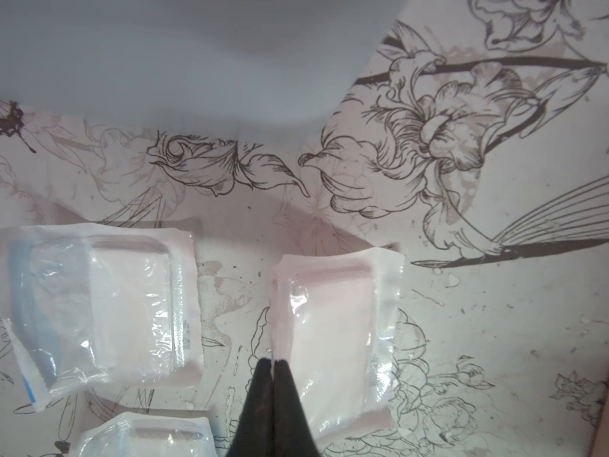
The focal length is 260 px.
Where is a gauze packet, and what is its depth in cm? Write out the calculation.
Position in the image: (97, 287)
Edges: (89, 223), (110, 382)
Apparent size = sqrt((110 - 89)^2 + (382 - 223)^2) = 160 px
Physical size: about 9.7 cm
Distance from the camera = focal length * physical size / apparent size = 260 * 9.7 / 160 = 15.8 cm
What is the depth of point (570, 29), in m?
0.12
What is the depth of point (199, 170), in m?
0.15
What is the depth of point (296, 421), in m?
0.07
